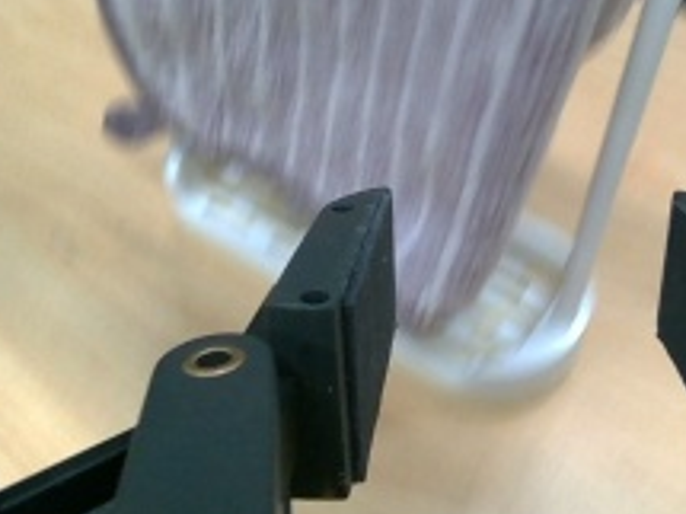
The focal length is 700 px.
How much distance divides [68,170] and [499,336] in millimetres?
188

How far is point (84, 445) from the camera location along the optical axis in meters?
0.22

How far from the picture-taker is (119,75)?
34.9cm

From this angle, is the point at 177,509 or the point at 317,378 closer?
the point at 177,509

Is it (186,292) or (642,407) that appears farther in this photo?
(186,292)

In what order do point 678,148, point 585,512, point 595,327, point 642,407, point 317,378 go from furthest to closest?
point 678,148 → point 595,327 → point 642,407 → point 585,512 → point 317,378

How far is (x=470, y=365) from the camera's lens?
21.2 centimetres

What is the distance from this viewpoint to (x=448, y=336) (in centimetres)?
22.5

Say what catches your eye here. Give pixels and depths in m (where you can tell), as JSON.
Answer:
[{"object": "cloth", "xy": [374, 1]}, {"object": "white upright rod", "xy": [646, 81], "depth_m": 0.147}]

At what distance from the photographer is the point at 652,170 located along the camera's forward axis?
11.76 inches

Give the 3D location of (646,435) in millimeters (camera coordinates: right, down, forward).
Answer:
(97, 58, 212)

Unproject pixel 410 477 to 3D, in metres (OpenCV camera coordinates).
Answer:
(0.021, 0.065, 0.208)

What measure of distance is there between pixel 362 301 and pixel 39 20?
35.9 cm

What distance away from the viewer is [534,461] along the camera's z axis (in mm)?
209

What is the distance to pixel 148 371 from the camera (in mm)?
237

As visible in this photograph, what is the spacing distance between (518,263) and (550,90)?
10.3cm

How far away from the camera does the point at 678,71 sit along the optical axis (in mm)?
354

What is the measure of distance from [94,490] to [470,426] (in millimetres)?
162
